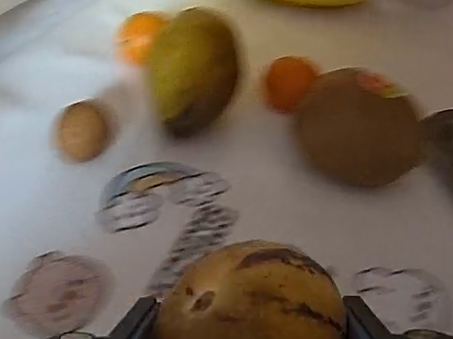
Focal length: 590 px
Suppose the picture is shown in a mirror. Does the small brown fruit seen at (83, 129) then appear on the left?
1: yes
2: no
2
Sorting the brown kiwi and the round striped yellow-brown fruit seen at (247, 337) by pixel x in ascending order, which comes first, the brown kiwi or the round striped yellow-brown fruit seen at (247, 337)?
1: the round striped yellow-brown fruit
2: the brown kiwi
1
Splitting the image down the middle, would the right piece hold less or more of the brown kiwi than the left piece?
1: less
2: more
2
If you resized a life-size image of the small brown fruit seen at (83, 129) to match the actual dimensions of the green-brown mango, would you be shrinking it?
1: yes
2: no
2
If the image were rotated 180 degrees, which side of the small brown fruit seen at (83, 129) would the green-brown mango be on, right or left?
1: left
2: right
1
